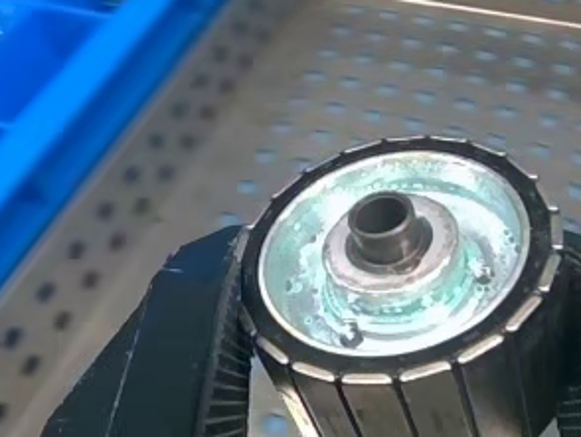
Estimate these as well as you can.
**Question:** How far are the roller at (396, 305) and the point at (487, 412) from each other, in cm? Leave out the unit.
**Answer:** 1.4

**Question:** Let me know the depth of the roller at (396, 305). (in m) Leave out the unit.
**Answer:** 0.080

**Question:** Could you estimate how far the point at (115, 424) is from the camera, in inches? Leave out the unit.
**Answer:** 2.5

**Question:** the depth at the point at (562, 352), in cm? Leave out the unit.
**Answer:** 8.5

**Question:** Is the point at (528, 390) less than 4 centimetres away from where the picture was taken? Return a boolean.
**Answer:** False

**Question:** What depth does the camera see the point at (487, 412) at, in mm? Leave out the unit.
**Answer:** 81

